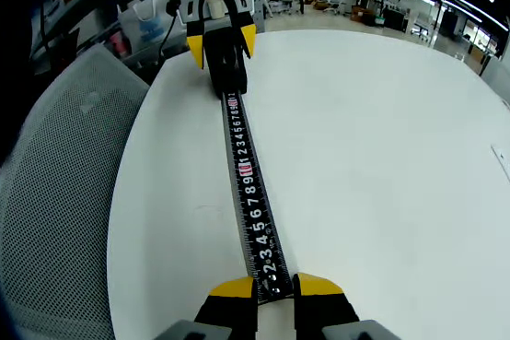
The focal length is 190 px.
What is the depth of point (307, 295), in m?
0.079
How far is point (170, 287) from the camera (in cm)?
12.2
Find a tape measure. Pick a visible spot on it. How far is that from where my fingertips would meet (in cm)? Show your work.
Where the fingertips would meet: pixel (284, 273), depth ≈ 12.5 cm
Tape measure: pixel (261, 247), depth ≈ 12.8 cm
Forward = object depth - fingertip depth = 12.8 - 12.5 = 0.3 cm
Right of the fingertips ≈ -1.5 cm
Down from the fingertips ≈ -1.9 cm
Distance = sqrt(forward^2 + right^2 + down^2) = sqrt(0.3^2 + (-1.5)^2 + (-1.9)^2) = 2.4 cm
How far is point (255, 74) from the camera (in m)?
0.259
